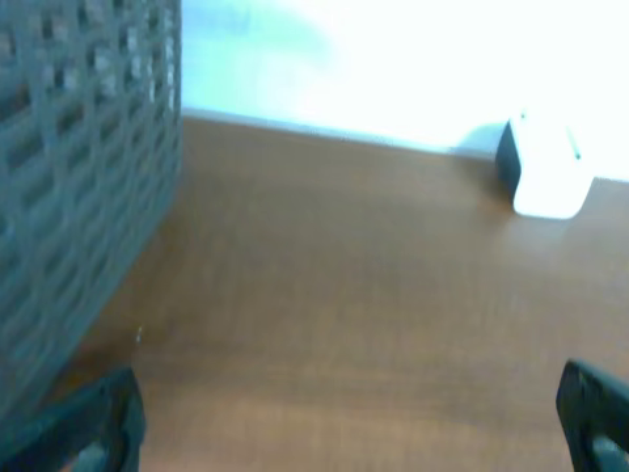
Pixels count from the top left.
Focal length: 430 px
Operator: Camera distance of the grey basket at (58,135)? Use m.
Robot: 0.213 m.
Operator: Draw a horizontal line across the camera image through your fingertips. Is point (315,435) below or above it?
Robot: Below.
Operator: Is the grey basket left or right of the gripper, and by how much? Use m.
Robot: 0.149 m to the left.
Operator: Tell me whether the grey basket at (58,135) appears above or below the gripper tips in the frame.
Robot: Above.
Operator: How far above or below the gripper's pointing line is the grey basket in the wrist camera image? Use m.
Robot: 0.025 m up.
